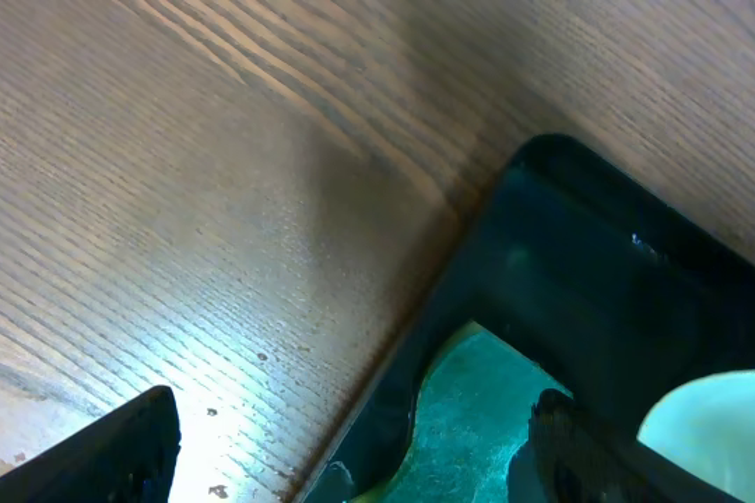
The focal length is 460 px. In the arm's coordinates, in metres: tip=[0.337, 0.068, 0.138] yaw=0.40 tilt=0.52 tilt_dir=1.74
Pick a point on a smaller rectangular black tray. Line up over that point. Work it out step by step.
Smaller rectangular black tray: pixel (632, 295)
Going straight down, the gripper lands at: (317, 327)
Gap right in the picture ≈ 0.182 m
Gap up in the picture ≈ 0.017 m
Picture right, in the arm's axes = (cos(yaw), sin(yaw)) = (cos(0.40), sin(0.40)) = (0.921, 0.389)
Picture up, in the arm's axes = (-sin(yaw), cos(yaw)) = (-0.389, 0.921)
Move = gap right × picture right + gap up × picture up = 0.182 × (0.921, 0.389) + 0.017 × (-0.389, 0.921) = (0.161, 0.086) m
Goal = tip + move = (0.337, 0.068) + (0.161, 0.086) = (0.498, 0.154) m
Distance to move = √(0.161² + 0.086²) = 0.183 m
Lined up already (within 0.02 m)? 0.183 ≥ 0.02, so no
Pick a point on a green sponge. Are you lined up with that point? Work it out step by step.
Green sponge: pixel (471, 407)
Going straight down, the gripper lands at: (317, 327)
Gap right in the picture ≈ 0.075 m
Gap up in the picture ≈ -0.036 m
Picture right, in the arm's axes = (cos(yaw), sin(yaw)) = (cos(0.40), sin(0.40)) = (0.921, 0.389)
Picture up, in the arm's axes = (-sin(yaw), cos(yaw)) = (-0.389, 0.921)
Move = gap right × picture right + gap up × picture up = 0.075 × (0.921, 0.389) + (-0.036) × (-0.389, 0.921) = (0.083, -0.004) m
Goal = tip + move = (0.337, 0.068) + (0.083, -0.004) = (0.420, 0.064) m
Distance to move = √(0.083² + (-0.004)²) = 0.083 m
Lined up (within 0.02 m)? 0.083 ≥ 0.02, so no
